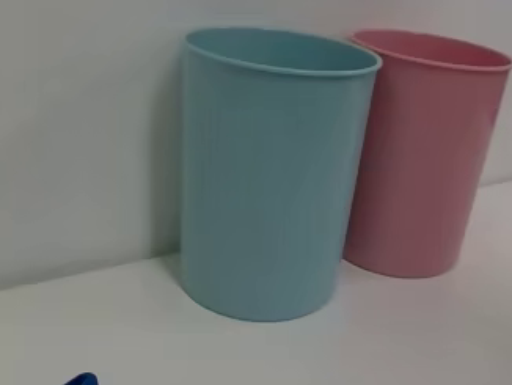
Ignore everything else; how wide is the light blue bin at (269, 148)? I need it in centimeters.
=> The light blue bin at (269, 148): about 14.1 centimeters.
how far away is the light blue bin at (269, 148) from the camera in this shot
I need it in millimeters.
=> Roughly 461 millimeters from the viewpoint.
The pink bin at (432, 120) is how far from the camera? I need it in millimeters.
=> The camera is 558 millimeters from the pink bin at (432, 120).
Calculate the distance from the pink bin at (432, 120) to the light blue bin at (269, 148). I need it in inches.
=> My estimate is 6.8 inches.
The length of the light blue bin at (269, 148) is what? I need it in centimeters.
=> I'd guess 26.6 centimeters.
